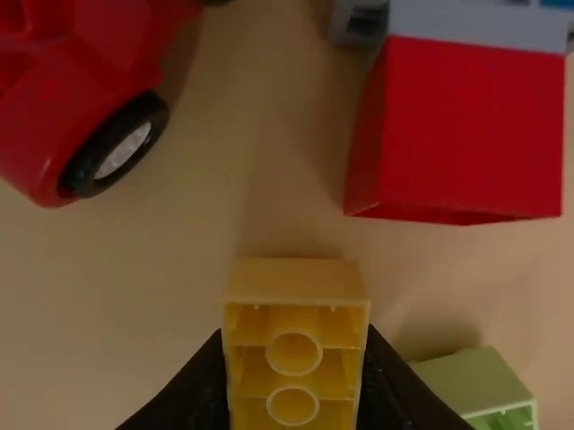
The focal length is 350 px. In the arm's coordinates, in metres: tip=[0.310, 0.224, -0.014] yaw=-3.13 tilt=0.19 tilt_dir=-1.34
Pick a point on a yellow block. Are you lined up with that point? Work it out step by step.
Yellow block: at (296, 282)
Going straight down, the gripper lands at: (296, 345)
Offset right in the picture ~ 0.000 m
Offset up in the picture ~ 0.023 m
Picture right, in the arm's axes = (cos(yaw), sin(yaw)) = (cos(-3.13), sin(-3.13)) = (-1.000, -0.012)
Picture up, in the arm's axes = (-sin(yaw), cos(yaw)) = (0.012, -1.000)
Move = offset right * picture right + offset up * picture up = 0.000 * (-1.000, -0.012) + 0.023 * (0.012, -1.000) = (0.000, -0.023) m
New position = tip + move = (0.310, 0.224) + (0.000, -0.023) = (0.310, 0.201) m
Distance to move = sqrt(0.000**2 + (-0.023)**2) = 0.023 m
Lined up (within 0.02 m)? 0.023 >= 0.02, so no
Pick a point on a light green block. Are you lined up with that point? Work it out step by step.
Light green block: at (475, 386)
Going straight down, the gripper lands at: (296, 345)
Offset right in the picture ~ 0.047 m
Offset up in the picture ~ -0.008 m
Picture right, in the arm's axes = (cos(yaw), sin(yaw)) = (cos(-3.13), sin(-3.13)) = (-1.000, -0.012)
Picture up, in the arm's axes = (-sin(yaw), cos(yaw)) = (0.012, -1.000)
Move = offset right * picture right + offset up * picture up = 0.047 * (-1.000, -0.012) + (-0.008) * (0.012, -1.000) = (-0.047, 0.007) m
New position = tip + move = (0.310, 0.224) + (-0.047, 0.007) = (0.263, 0.231) m
Distance to move = sqrt((-0.047)**2 + 0.007**2) = 0.048 m
Lined up (within 0.02 m)? 0.048 >= 0.02, so no
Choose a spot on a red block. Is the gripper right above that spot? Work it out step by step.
Red block: at (466, 130)
Going straight down, the gripper lands at: (296, 345)
Offset right in the picture ~ 0.031 m
Offset up in the picture ~ 0.057 m
Picture right, in the arm's axes = (cos(yaw), sin(yaw)) = (cos(-3.13), sin(-3.13)) = (-1.000, -0.012)
Picture up, in the arm's axes = (-sin(yaw), cos(yaw)) = (0.012, -1.000)
Move = offset right * picture right + offset up * picture up = 0.031 * (-1.000, -0.012) + 0.057 * (0.012, -1.000) = (-0.030, -0.057) m
New position = tip + move = (0.310, 0.224) + (-0.030, -0.057) = (0.280, 0.167) m
Distance to move = sqrt((-0.030)**2 + (-0.057)**2) = 0.064 m
Lined up (within 0.02 m)? 0.064 >= 0.02, so no
